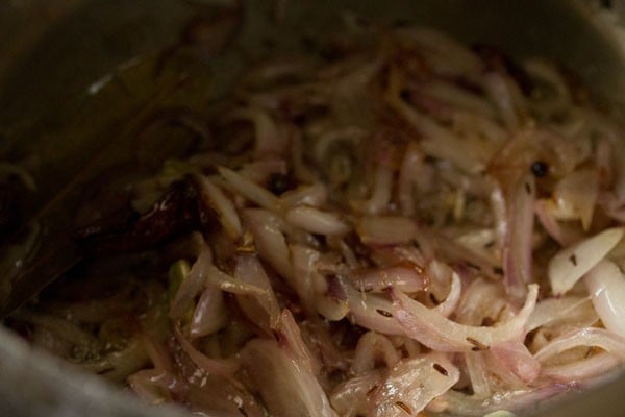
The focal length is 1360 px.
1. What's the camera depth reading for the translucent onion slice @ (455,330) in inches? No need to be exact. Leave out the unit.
15
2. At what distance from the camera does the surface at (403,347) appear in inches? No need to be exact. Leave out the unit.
16
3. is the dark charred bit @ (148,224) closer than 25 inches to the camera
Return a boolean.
True
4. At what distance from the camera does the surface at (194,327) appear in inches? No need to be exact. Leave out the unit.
16
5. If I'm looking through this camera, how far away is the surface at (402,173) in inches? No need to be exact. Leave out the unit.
18
